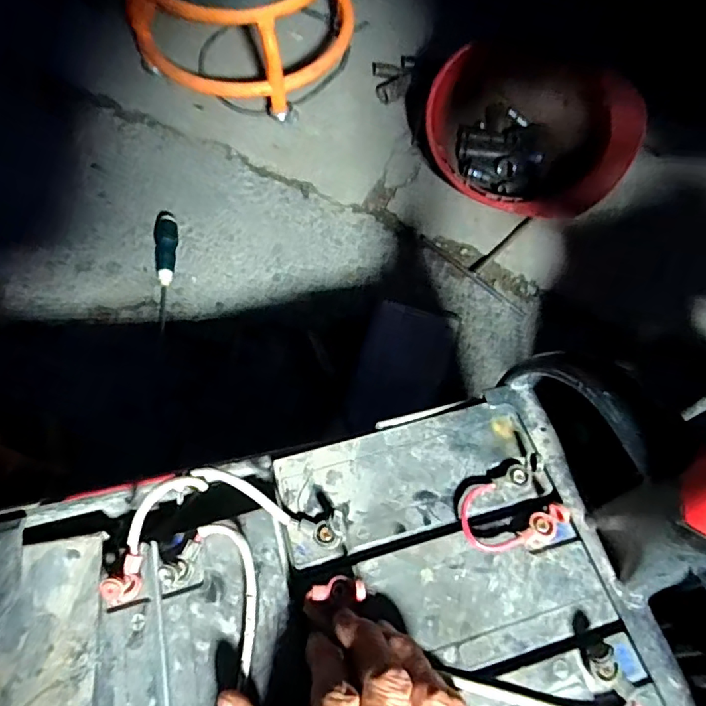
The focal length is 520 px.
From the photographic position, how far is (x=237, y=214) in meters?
0.782

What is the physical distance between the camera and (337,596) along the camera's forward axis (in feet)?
1.000

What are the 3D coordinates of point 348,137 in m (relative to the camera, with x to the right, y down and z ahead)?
(-0.008, -0.347, 0.843)

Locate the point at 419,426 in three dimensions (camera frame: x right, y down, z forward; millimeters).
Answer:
(46, 52, 366)

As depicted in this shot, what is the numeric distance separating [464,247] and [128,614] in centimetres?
63.0

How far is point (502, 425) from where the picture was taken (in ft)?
1.208

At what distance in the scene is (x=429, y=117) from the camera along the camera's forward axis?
73.9 centimetres

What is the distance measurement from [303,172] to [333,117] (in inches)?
4.61

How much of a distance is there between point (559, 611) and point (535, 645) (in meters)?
0.024

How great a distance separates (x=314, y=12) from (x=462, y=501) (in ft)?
3.054

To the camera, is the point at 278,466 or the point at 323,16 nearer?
the point at 278,466

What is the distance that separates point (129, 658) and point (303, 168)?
703 millimetres

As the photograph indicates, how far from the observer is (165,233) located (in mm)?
749

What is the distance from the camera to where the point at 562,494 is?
0.336 m

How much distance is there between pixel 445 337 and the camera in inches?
27.98

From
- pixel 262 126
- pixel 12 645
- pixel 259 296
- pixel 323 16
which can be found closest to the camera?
pixel 12 645

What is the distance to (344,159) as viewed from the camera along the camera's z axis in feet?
2.709

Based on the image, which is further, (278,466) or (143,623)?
(278,466)

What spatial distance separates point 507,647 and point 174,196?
2.387 feet

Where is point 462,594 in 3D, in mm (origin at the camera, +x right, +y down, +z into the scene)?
(64, 143, 309)

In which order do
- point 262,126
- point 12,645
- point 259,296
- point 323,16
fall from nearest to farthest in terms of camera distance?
1. point 12,645
2. point 259,296
3. point 262,126
4. point 323,16

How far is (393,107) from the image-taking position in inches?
34.06

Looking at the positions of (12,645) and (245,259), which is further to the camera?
(245,259)
